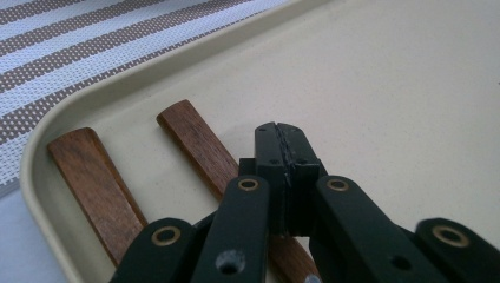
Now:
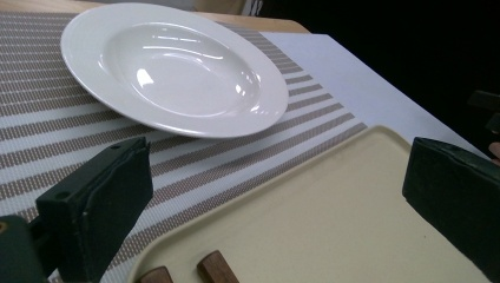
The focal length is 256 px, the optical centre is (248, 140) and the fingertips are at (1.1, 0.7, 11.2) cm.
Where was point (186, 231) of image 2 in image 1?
[126, 86]
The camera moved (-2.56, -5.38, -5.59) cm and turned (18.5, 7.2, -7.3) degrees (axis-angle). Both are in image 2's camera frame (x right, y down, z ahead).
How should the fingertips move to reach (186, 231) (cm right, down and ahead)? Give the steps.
Match in image 1: (126, 86)
Lens distortion: small
Corrected for the turn = (126, 86) rotated by (-18.5, -7.2, 7.3) degrees = (91, 151)
Parallax in x = 91 - 186 = -95 px
Pixels from centre = 91 - 248 = -157 px
Depth = (focal length * move right - pixels from centre * move ahead) / parallax = (256 * (-2.56) - (-157) * (-5.59)) / (-95) = (-655.36 - 877.63) / (-95) = -1532.99 / (-95) = 16.1 cm
Right of the camera = (x - centre x) * depth / focal length = (186 - 248) * 16.1 / 256 = -3.9 cm
Down from the camera = (y - centre y) * depth / focal length = (231 - 140) * 16.1 / 256 = 5.7 cm
From the fingertips = (right, down, depth) - fingertips = (-3.9, 5.7, 16.1) - (1.1, 0.7, 11.2) = (-5.0, 5.0, 4.9) cm
Is that point where the fingertips would close? no
